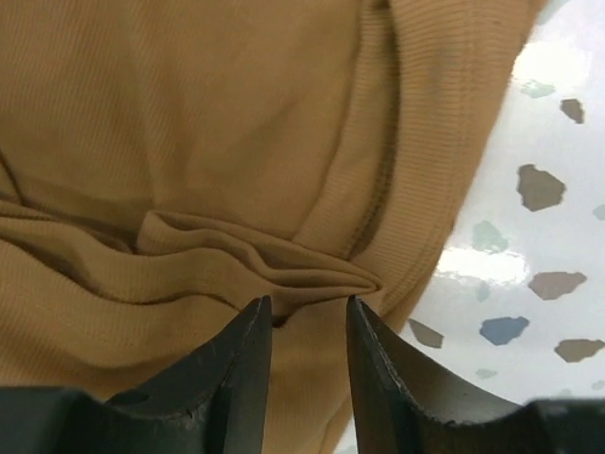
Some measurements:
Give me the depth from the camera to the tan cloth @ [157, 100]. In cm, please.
16 cm
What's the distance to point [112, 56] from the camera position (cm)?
16 cm
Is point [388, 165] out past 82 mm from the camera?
yes
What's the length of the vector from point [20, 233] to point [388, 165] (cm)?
12 cm
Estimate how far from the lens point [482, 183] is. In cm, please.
17 cm
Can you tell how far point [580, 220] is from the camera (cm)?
17 cm
